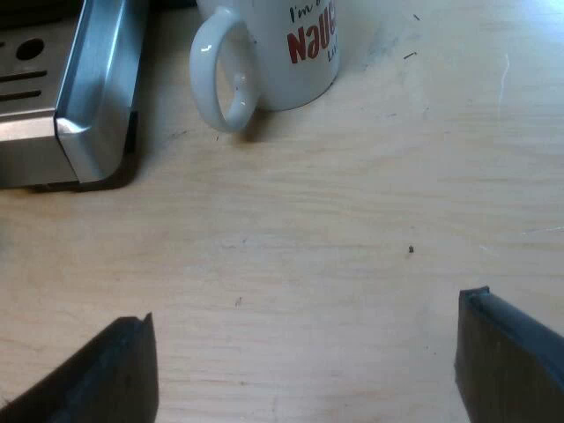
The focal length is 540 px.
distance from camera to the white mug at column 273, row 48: 31 cm
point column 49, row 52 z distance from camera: 33 cm
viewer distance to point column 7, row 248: 33 cm
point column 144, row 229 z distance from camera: 33 cm
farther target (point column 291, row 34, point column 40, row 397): Point column 291, row 34
